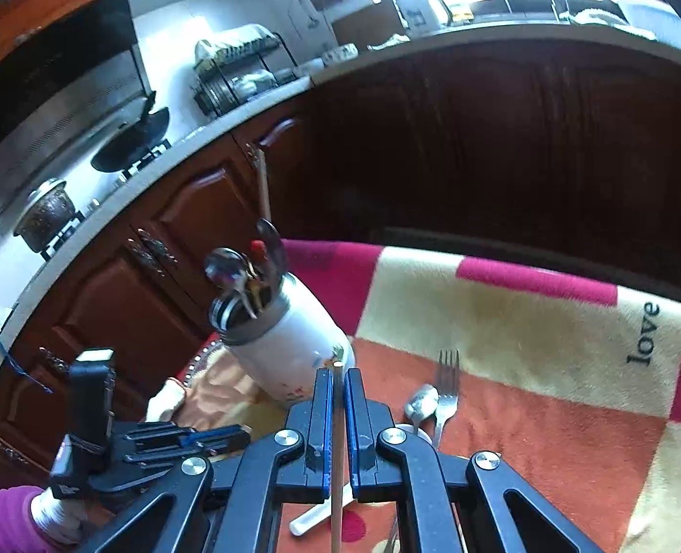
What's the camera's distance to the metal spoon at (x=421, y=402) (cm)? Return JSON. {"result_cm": 23.9}
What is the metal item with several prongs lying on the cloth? A fork
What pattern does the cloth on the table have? It has large blocks of orange, cream and bright pink.
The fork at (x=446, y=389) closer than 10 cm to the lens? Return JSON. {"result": false}
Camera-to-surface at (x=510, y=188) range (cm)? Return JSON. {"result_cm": 80.6}
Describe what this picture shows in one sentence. A gripper holds a thin wooden stick above a table with a colourful cloth, a white jar of utensils and some cutlery, in a kitchen with dark wooden cabinets.
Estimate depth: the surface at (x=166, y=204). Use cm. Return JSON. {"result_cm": 69.9}
